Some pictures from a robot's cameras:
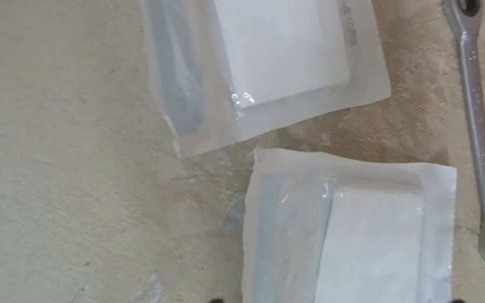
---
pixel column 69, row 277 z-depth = 14 cm
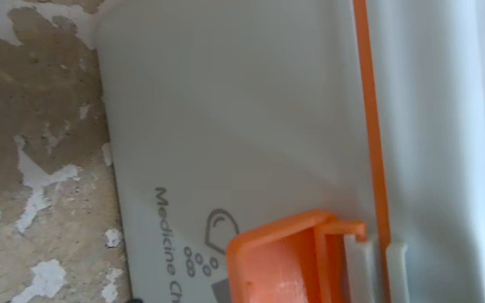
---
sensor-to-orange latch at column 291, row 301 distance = 11 cm
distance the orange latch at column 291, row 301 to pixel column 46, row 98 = 12 cm
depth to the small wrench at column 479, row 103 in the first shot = 17 cm
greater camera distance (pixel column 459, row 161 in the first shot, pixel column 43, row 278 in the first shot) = pixel column 459, row 161 in the first shot
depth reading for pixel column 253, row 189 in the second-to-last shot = 15 cm
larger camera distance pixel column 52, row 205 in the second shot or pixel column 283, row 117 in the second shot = pixel column 52, row 205 in the second shot
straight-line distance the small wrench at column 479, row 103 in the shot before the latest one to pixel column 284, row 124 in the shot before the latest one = 11 cm
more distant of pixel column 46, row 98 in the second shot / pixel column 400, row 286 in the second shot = pixel column 46, row 98 in the second shot
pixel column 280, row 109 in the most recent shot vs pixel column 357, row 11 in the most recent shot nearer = pixel column 357, row 11 in the most recent shot
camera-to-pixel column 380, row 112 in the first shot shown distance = 16 cm
